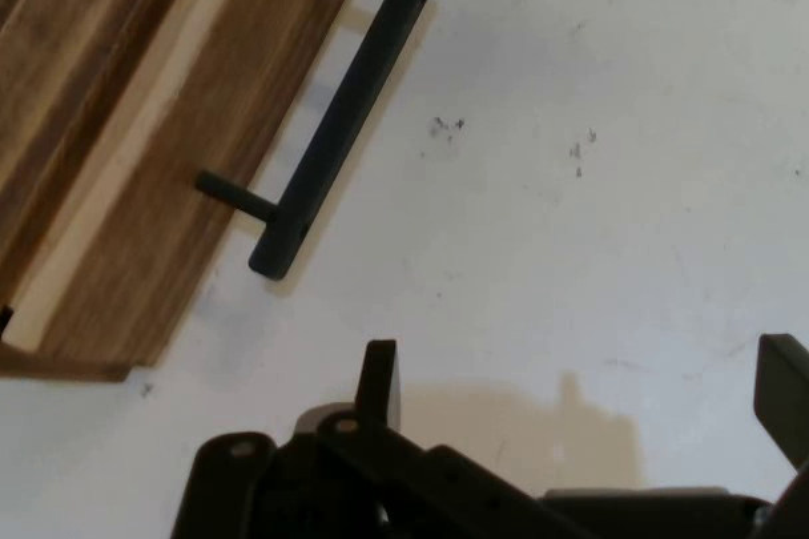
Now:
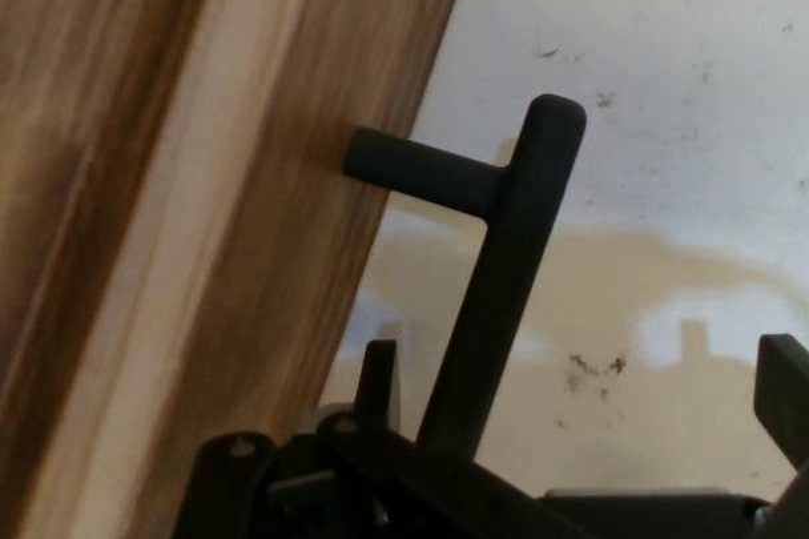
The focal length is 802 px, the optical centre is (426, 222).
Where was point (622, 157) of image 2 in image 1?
[477, 11]
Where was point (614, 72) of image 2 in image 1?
out of view
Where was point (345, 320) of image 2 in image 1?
[302, 80]
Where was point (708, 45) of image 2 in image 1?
out of view
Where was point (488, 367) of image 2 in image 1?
[378, 59]
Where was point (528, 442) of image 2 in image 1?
[401, 163]
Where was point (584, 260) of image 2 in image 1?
[448, 65]
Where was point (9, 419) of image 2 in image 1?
out of view
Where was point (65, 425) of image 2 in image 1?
[172, 7]
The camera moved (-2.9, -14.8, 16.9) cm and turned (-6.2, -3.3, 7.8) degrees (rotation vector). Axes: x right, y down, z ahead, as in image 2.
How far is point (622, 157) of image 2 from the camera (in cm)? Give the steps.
Same point in image 1: (477, 11)
Lens distortion: small
Without the rotation = (477, 11) rotated by (6.2, 3.3, -7.8) degrees = (490, -94)
Shift in y = -94 - 157 = -251 px
Pixels from centre = -94 - 222 = -316 px
Depth = (focal length · move down - pixels from centre · move ahead) / shift = (802 · (-14.8) - (-316) · 16.9) / (-251) = (-11869.6 - (-5340.4)) / (-251) = -6529.2 / (-251) = 26.0 cm
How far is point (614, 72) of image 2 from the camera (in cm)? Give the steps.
Same point in image 1: out of view, so can't triangulate
Depth by eye ≈ 26.3 cm
